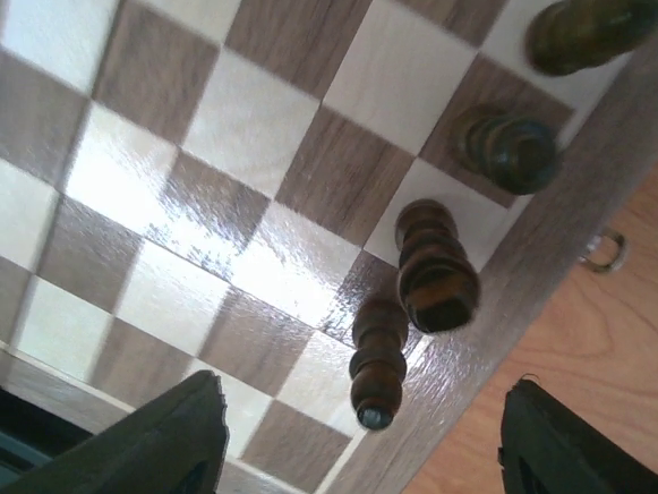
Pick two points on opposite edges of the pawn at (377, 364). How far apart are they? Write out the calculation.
Actual size ≈ 1.4 cm
Opposite edges: (350, 364), (406, 366)
Apparent size = √((406 - 350)² + (366 - 364)²) = 56 px
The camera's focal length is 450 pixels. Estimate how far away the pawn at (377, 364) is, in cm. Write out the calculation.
Distance = focal length · actual size / apparent size = 450 · 1.4 / 56 = 11.2 cm
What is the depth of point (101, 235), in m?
0.14
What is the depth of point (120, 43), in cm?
11.8
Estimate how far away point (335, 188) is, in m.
0.13
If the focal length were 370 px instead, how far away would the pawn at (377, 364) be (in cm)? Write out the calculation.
Distance = focal length · actual size / apparent size = 370 · 1.4 / 56 = 9.2 cm
